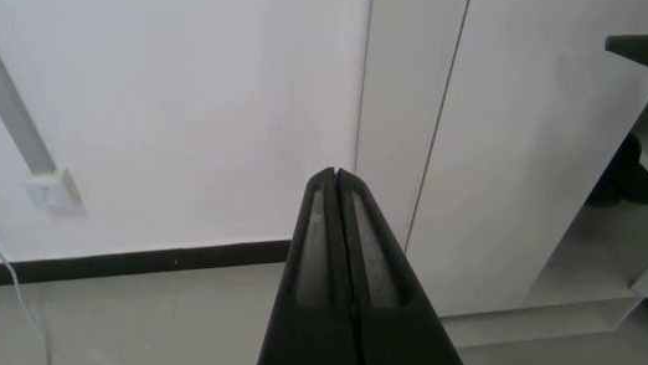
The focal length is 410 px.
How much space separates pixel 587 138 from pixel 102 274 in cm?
78.6

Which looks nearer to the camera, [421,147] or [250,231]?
[421,147]

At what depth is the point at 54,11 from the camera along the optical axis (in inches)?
19.16

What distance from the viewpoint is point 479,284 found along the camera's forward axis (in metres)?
0.594

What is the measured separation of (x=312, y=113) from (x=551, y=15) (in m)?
0.353

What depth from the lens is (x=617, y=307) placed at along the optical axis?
0.761 meters

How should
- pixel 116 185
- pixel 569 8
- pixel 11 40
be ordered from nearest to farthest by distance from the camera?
1. pixel 569 8
2. pixel 11 40
3. pixel 116 185

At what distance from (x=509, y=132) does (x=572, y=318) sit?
57.9cm

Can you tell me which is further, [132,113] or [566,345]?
[566,345]

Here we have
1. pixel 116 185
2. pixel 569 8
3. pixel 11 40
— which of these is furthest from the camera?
pixel 116 185

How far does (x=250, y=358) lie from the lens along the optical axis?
671 mm

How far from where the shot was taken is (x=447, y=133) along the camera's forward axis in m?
0.398

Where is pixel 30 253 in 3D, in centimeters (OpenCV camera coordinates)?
(-52.2, 12.7, 68.4)

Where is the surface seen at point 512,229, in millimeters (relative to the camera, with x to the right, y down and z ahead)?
(235, 59, 519)

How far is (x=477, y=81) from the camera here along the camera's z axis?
369mm

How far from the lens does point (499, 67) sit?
36.5cm

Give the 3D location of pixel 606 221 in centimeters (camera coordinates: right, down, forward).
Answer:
(50.0, 7.0, 73.9)

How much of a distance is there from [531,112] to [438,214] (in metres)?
0.142

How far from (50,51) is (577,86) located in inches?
23.97

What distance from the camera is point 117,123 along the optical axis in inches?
22.93

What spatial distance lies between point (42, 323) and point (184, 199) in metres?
0.344

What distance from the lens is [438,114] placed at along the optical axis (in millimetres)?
387

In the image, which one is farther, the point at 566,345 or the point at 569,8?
the point at 566,345
